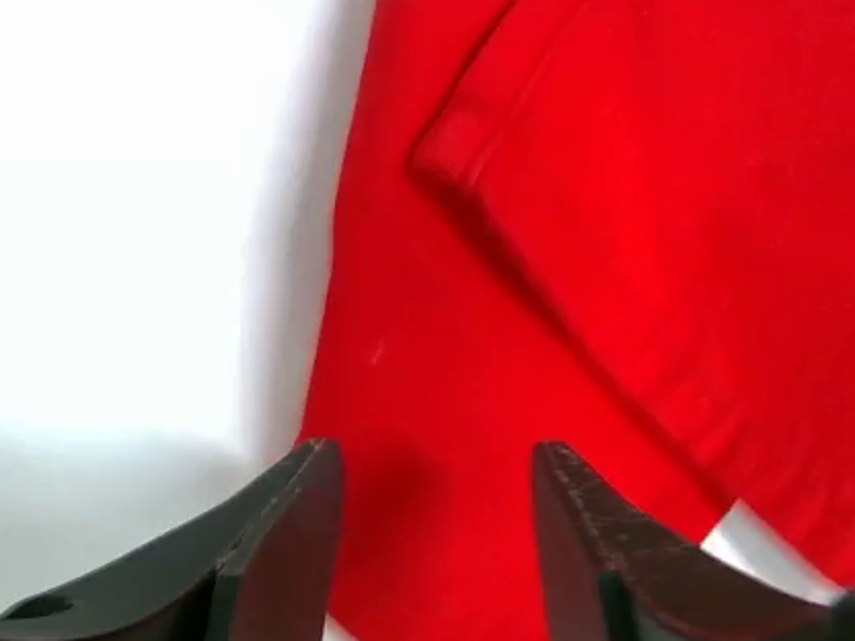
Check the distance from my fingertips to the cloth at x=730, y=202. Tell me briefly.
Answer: Approximately 10.7 cm.
